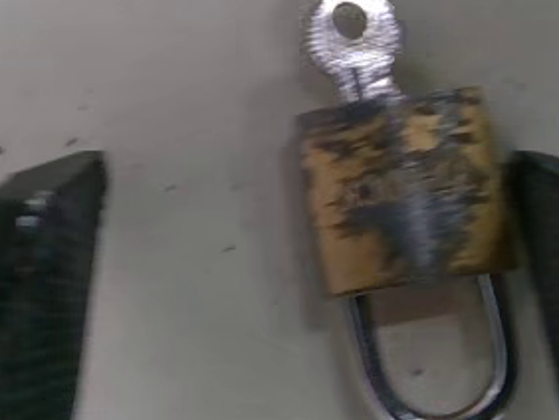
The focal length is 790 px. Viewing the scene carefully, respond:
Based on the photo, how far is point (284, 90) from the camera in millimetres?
110

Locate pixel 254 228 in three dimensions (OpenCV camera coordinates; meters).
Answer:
(-0.003, 0.002, 0.107)

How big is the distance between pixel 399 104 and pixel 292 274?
0.027 m

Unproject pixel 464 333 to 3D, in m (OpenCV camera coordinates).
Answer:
(0.024, 0.016, 0.104)

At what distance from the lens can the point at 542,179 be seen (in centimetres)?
9.4

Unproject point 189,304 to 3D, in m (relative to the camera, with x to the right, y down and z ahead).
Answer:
(-0.012, 0.012, 0.105)

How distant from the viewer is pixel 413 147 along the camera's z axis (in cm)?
9.5

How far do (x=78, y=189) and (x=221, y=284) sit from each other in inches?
0.90

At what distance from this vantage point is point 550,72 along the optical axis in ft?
0.355

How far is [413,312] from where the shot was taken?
10.5 centimetres

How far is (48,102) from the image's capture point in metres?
0.109

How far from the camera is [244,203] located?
0.353ft

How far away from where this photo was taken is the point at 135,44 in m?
0.110

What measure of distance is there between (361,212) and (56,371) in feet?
0.130

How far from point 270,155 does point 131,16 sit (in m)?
0.029

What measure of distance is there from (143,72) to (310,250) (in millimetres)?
34

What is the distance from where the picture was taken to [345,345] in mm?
105
